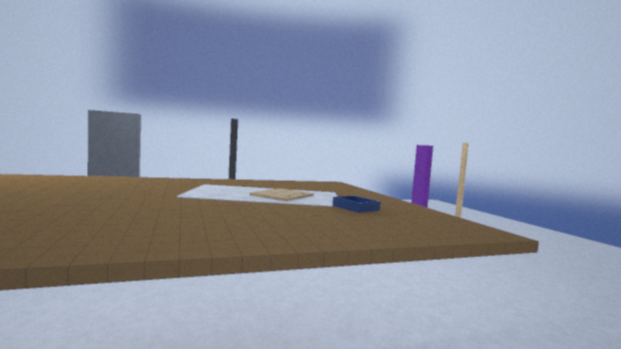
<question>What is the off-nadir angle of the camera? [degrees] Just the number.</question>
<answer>85</answer>
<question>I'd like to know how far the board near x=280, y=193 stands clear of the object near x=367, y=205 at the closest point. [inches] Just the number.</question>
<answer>5</answer>
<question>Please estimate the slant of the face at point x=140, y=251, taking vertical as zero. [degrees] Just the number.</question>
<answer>90</answer>
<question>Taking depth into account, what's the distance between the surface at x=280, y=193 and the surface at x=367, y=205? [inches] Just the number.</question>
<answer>13</answer>
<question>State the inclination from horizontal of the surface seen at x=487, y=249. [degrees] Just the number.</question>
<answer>89</answer>
